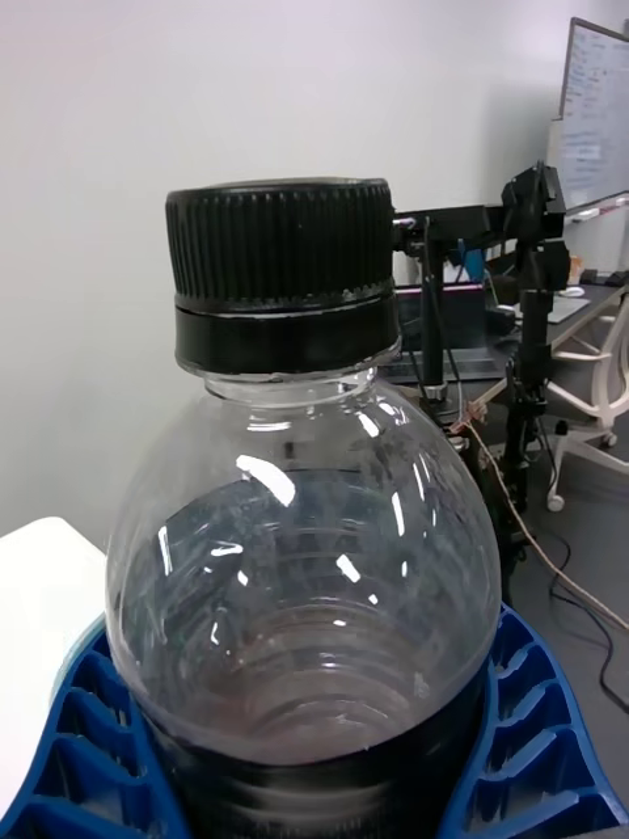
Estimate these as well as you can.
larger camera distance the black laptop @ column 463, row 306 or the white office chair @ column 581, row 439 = The white office chair
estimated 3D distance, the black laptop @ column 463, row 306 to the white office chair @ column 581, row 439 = 1.029 m
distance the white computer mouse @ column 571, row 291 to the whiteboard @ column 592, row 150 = 1.390 m
